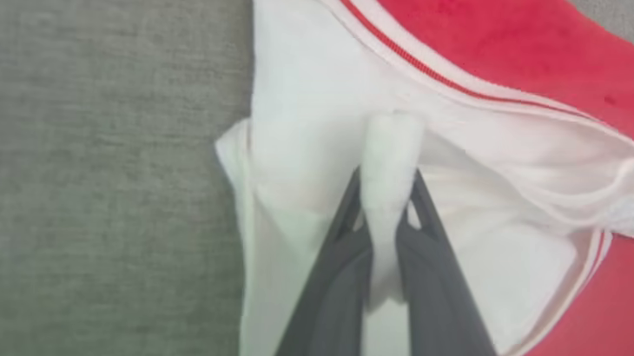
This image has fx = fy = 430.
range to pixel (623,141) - 15.5cm.
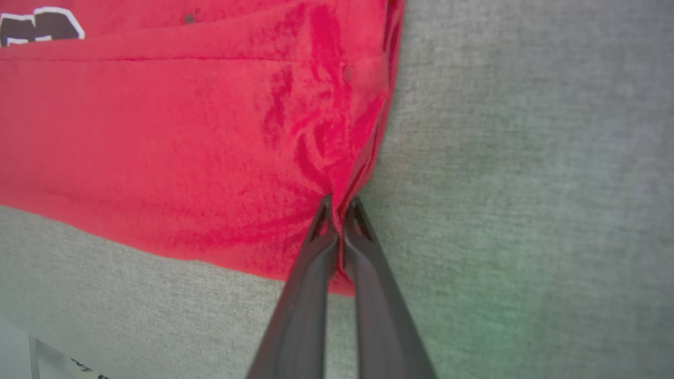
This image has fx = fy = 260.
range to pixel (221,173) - 10.4cm.
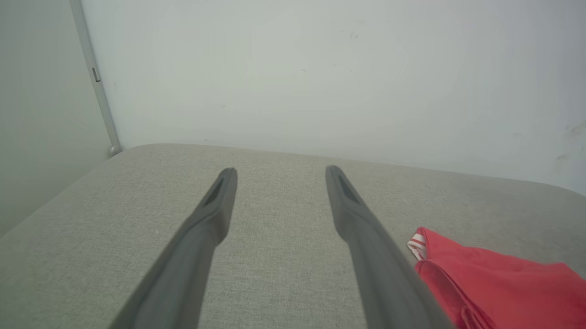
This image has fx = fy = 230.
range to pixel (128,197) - 32.9cm.
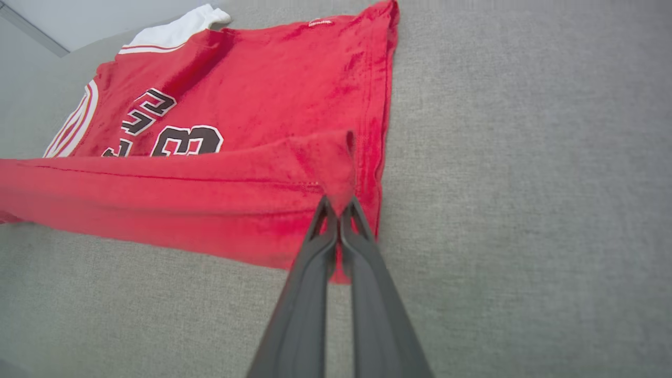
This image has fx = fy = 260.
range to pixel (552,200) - 15.1cm.
